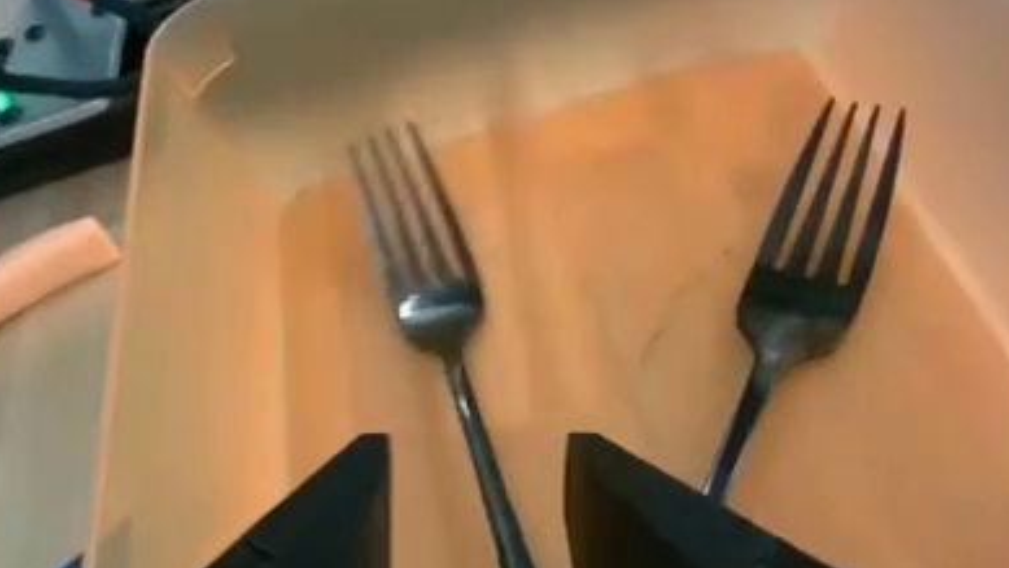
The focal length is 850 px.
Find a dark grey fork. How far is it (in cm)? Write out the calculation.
Position in the image: (802, 289)
Endpoints: (749, 280), (853, 321)
Apparent size = √((853 - 749)² + (321 - 280)²) = 112 px
True size ≈ 2.5 cm
Distance = focal length · true size / apparent size = 850 · 2.5 / 112 = 19.0 cm
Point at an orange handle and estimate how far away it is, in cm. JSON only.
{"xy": [71, 250], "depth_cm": 27.4}
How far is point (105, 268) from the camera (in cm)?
28.2
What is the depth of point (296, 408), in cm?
22.9
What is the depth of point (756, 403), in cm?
18.9
